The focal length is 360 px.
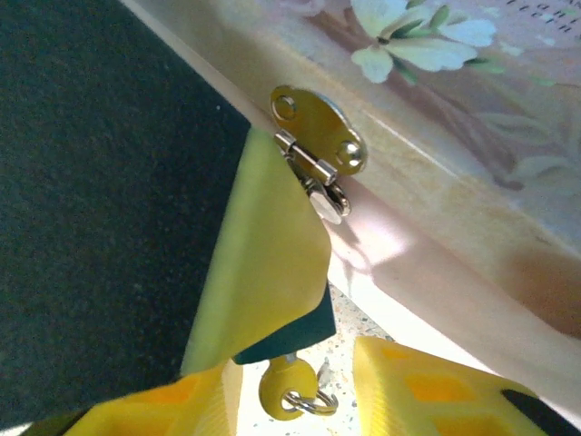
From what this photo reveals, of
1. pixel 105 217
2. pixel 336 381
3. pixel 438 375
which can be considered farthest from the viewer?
pixel 336 381

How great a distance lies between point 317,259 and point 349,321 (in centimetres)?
11.0

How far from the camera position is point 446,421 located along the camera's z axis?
5.9 cm

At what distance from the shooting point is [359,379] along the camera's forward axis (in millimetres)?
86

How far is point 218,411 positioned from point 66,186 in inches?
2.03

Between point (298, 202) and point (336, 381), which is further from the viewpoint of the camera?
point (336, 381)

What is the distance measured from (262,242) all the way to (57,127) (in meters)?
0.030

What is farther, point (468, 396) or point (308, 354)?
point (308, 354)

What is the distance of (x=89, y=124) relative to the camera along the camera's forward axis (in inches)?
1.66

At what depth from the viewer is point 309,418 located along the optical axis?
0.563ft

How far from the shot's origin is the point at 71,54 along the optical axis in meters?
0.041

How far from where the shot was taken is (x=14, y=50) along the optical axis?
38mm

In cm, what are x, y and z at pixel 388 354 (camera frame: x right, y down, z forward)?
(2.2, 3.0, 7.9)

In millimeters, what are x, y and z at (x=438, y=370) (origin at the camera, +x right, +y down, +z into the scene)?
(29, 30, 71)

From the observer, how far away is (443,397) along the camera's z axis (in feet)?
0.238

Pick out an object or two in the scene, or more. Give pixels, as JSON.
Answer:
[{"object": "box", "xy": [454, 82]}]

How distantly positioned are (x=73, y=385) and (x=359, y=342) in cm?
6.1

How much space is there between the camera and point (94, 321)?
0.044 m
